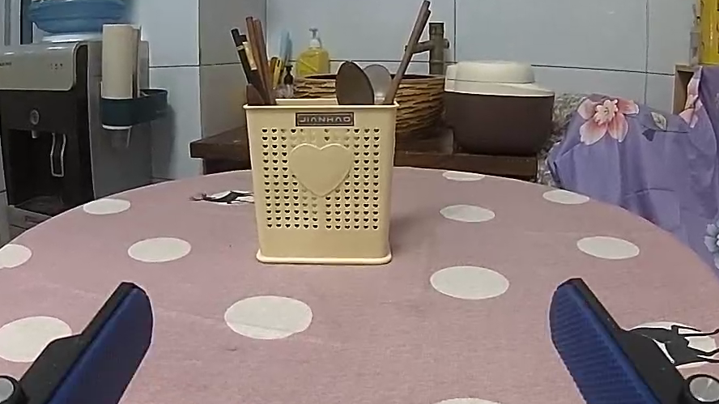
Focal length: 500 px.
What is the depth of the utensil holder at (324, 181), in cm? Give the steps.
Actual span ≈ 13.0 cm
Edges: (253, 180), (391, 183)
Apparent span = √((391 − 253)² + (183 − 180)²) = 138 px
Distance = focal length × actual span / apparent span = 500 × 13.0 / 138 = 47.1 cm
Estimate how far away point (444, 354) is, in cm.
31.7
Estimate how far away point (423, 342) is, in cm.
33.3
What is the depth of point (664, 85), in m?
1.27
